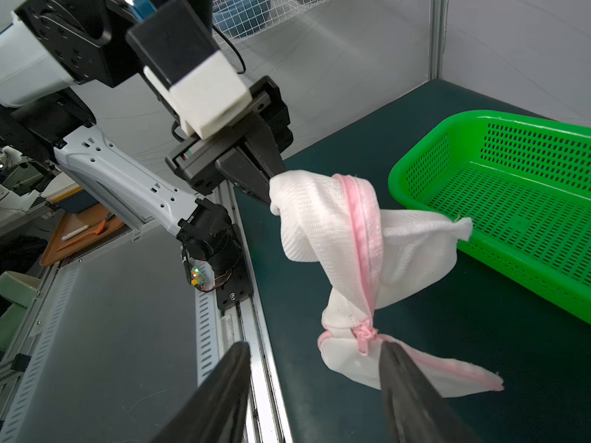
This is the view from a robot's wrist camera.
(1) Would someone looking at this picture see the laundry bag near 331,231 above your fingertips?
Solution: yes
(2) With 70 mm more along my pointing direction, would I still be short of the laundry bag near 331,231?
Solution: no
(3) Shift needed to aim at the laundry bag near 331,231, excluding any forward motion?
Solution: 10 mm to the right, 23 mm up
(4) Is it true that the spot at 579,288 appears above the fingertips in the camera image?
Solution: yes
